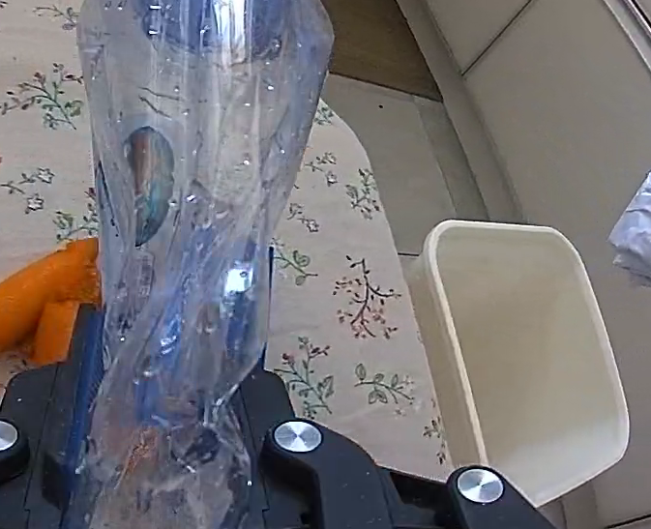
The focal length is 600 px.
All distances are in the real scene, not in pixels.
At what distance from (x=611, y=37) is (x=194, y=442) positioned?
846mm

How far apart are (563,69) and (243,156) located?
33.12 inches

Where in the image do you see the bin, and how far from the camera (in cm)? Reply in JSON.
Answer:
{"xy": [518, 359], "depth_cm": 60.8}

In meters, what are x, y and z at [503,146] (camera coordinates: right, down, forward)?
(0.289, -0.173, 0.909)

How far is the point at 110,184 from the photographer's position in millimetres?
97

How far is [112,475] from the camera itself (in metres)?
0.07

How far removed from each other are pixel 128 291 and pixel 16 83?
27.8cm

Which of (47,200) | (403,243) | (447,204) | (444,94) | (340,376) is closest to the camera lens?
(47,200)

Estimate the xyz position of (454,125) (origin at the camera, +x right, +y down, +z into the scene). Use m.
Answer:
(0.242, -0.241, 1.056)

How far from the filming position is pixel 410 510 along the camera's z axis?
0.08m

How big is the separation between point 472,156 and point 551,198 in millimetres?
221

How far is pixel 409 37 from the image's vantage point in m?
1.13

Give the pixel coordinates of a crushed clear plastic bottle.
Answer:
(199, 165)

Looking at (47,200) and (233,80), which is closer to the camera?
(233,80)

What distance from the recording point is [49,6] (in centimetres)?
33.7

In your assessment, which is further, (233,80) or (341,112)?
(341,112)

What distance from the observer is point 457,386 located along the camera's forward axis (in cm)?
39.7

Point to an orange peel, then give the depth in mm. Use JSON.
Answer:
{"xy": [25, 301], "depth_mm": 238}

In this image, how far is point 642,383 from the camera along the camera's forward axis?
0.69 metres

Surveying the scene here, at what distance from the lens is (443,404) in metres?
0.40
